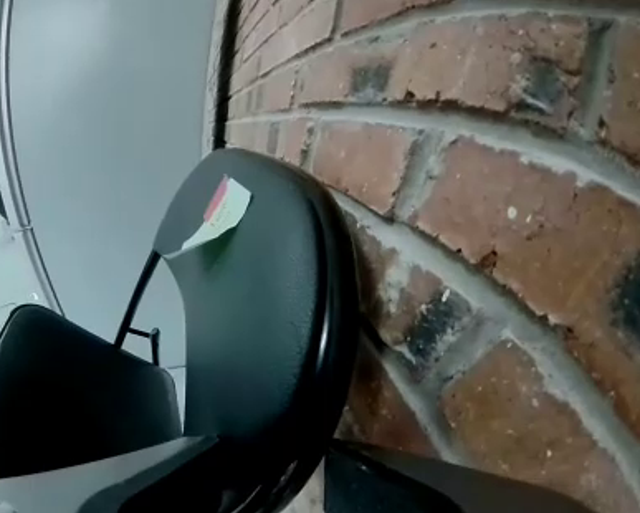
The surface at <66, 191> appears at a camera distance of 442 mm.
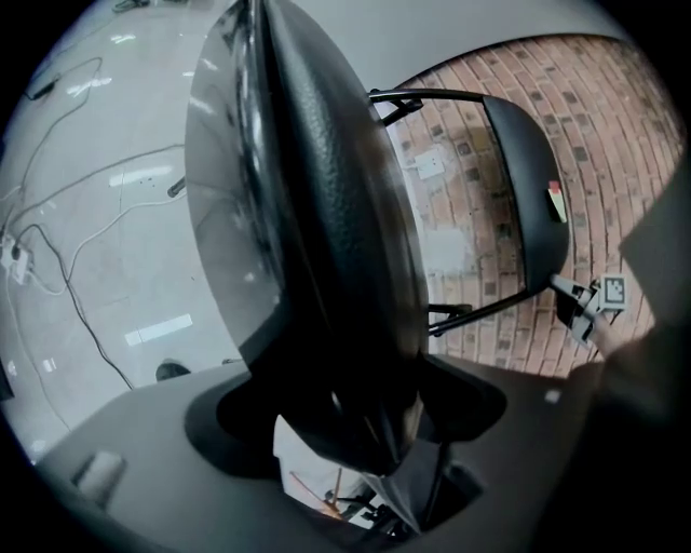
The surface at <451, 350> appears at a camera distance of 526 mm.
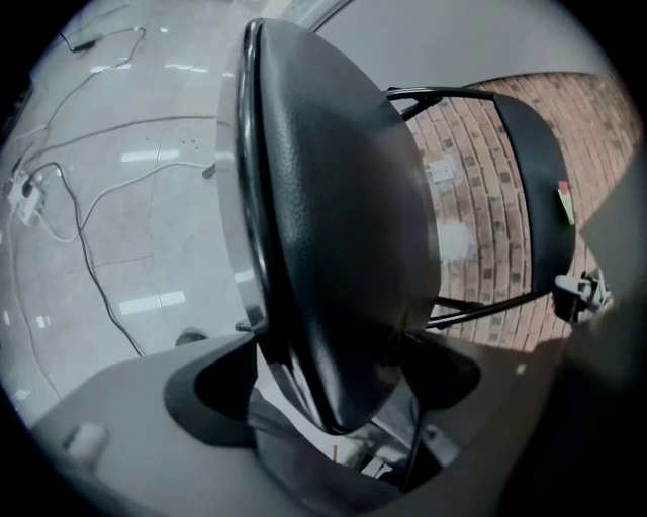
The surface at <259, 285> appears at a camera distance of 66 mm.
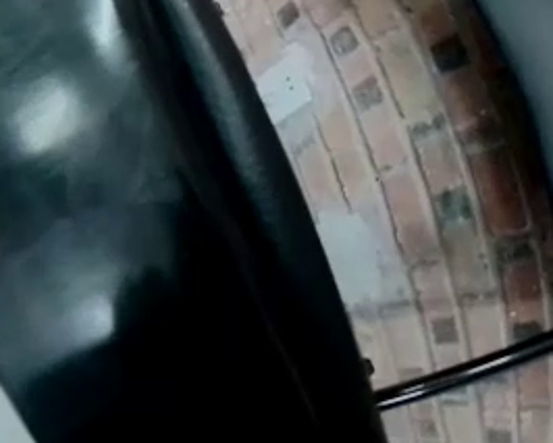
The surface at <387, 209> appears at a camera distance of 425 mm.
